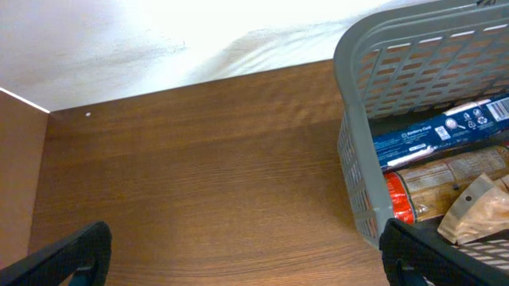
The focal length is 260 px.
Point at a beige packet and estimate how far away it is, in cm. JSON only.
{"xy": [475, 218], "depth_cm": 37.0}
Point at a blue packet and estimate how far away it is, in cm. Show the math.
Position in the image: (474, 120)
Edges: (439, 115), (450, 147)
Apparent size = sqrt((450 - 439)^2 + (147 - 115)^2) = 34 px
Actual size: about 5.3 cm
Distance = focal length * actual size / apparent size = 260 * 5.3 / 34 = 40.5 cm
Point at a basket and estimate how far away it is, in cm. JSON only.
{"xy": [421, 55], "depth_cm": 32.3}
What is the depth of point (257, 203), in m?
0.51
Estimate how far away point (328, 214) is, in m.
0.48
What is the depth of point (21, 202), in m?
0.55
